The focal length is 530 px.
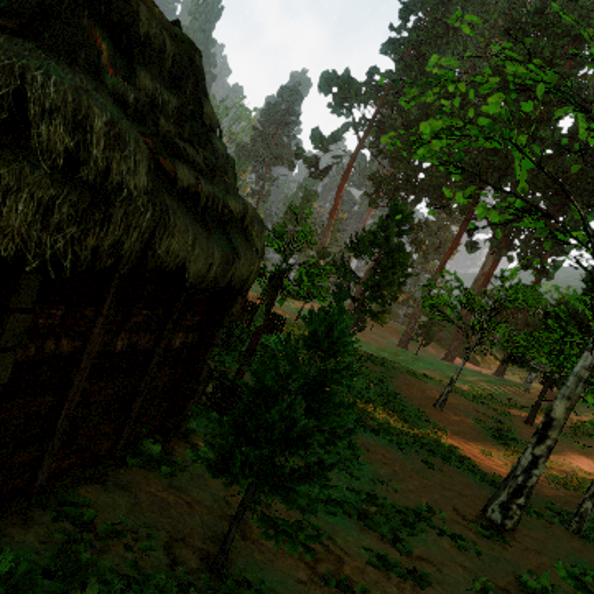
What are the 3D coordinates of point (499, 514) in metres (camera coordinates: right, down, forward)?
(4.87, 5.39, 13.38)

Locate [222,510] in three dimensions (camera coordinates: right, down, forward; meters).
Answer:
(-1.22, 3.45, 8.13)

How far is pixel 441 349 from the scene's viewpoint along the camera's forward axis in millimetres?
58108

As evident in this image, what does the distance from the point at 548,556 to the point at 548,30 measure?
149 ft

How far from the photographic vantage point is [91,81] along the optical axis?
454 centimetres

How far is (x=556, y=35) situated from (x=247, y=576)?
51.5m

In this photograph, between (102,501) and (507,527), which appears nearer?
(102,501)

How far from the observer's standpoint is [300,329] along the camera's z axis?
34745 millimetres

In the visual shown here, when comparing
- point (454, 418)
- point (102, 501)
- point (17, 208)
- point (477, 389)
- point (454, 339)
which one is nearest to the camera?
point (17, 208)

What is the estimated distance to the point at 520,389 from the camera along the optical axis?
40.7 metres

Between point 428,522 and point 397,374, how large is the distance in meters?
16.9

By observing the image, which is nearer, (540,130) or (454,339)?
(540,130)

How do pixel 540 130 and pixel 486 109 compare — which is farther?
pixel 540 130

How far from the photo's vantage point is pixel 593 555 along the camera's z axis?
557 inches

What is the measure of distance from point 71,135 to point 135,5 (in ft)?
11.0

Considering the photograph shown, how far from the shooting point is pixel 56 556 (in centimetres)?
531

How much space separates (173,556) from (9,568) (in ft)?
7.27

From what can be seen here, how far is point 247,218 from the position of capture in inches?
337

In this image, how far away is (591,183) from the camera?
140 feet

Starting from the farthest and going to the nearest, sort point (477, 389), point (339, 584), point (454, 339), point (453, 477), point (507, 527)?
point (454, 339)
point (477, 389)
point (453, 477)
point (507, 527)
point (339, 584)

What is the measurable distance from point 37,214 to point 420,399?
24.3m

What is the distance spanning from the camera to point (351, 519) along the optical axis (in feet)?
35.3

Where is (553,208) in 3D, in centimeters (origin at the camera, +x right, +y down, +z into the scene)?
(2058, -703, 4738)
